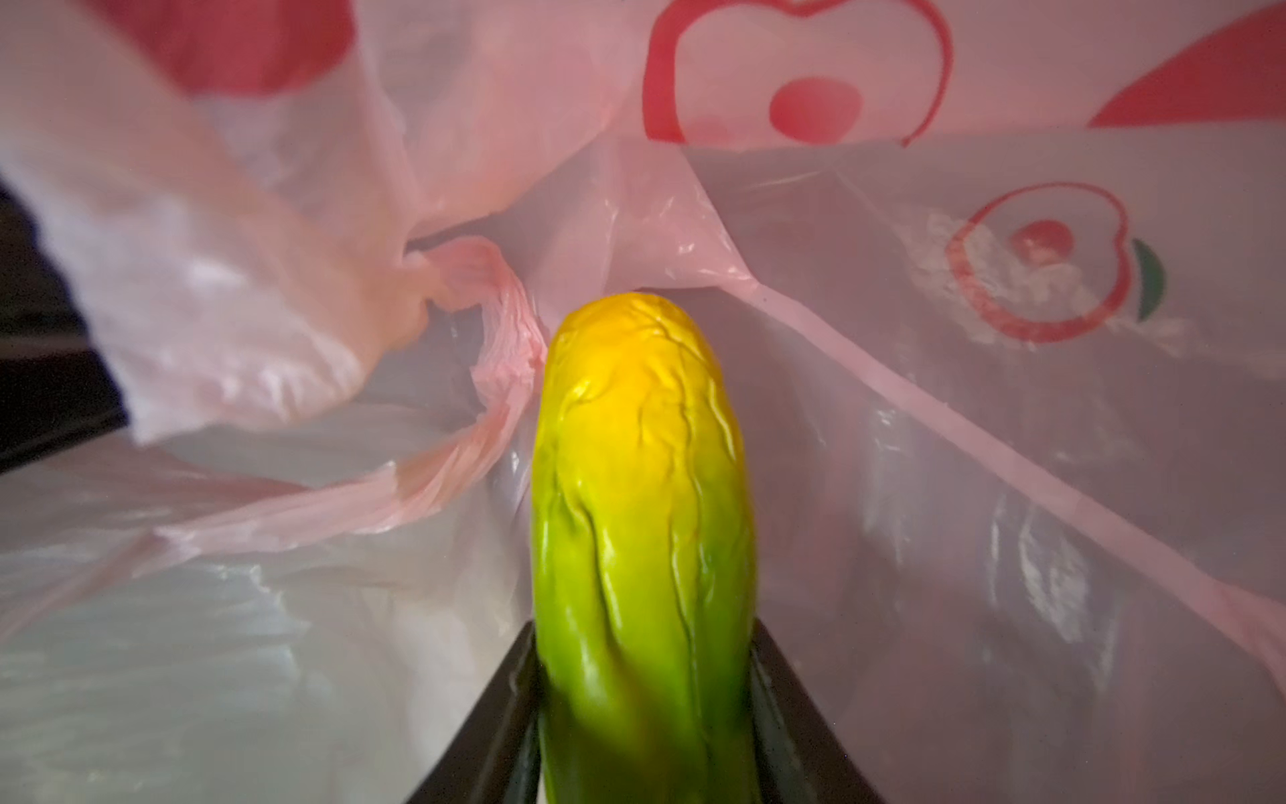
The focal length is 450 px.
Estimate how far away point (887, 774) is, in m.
0.152
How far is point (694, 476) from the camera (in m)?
0.079
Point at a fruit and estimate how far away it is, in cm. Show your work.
Pixel: (640, 446)
Edges: (532, 551), (756, 547)
Apparent span = sqrt((756 - 532)^2 + (551 - 547)^2) = 224 px
Real span: about 4.0 cm
Distance = focal length * real span / apparent span = 450 * 4.0 / 224 = 8.0 cm
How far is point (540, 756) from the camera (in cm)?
8.5
